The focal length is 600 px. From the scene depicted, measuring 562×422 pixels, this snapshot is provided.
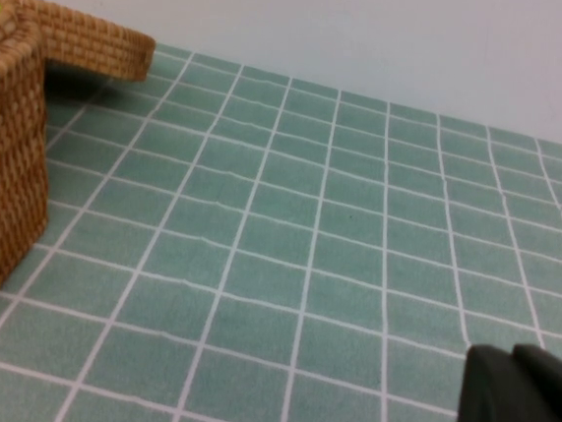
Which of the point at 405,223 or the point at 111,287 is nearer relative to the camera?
the point at 111,287

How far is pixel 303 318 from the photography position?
0.358 meters

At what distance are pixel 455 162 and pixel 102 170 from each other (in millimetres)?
311

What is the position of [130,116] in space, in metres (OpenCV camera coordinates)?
(-0.120, -0.075, 0.479)

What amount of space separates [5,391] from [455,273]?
295 millimetres

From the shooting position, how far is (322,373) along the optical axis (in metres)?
0.330

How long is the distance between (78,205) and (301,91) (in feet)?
0.891

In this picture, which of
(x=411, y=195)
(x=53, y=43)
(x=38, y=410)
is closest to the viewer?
(x=38, y=410)

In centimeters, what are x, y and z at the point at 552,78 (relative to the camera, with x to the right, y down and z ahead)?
(26.0, -12.7, 58.5)

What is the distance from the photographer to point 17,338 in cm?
30.0

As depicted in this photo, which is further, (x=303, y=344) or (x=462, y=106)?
(x=462, y=106)

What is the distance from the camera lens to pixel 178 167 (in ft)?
1.453

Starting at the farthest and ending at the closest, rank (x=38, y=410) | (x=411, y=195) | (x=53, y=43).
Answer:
(x=411, y=195)
(x=53, y=43)
(x=38, y=410)

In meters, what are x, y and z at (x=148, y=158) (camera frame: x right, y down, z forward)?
(-0.098, -0.039, 0.441)

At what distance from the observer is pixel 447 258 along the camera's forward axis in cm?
43.7

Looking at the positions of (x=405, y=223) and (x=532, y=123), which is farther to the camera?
(x=532, y=123)

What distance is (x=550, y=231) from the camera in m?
0.497

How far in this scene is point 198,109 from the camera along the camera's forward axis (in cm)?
51.1

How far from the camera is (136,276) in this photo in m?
0.351

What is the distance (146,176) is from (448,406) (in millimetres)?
249

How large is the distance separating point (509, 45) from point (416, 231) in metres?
0.233

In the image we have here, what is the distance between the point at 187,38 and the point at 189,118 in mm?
127

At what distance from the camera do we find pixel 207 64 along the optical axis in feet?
1.901
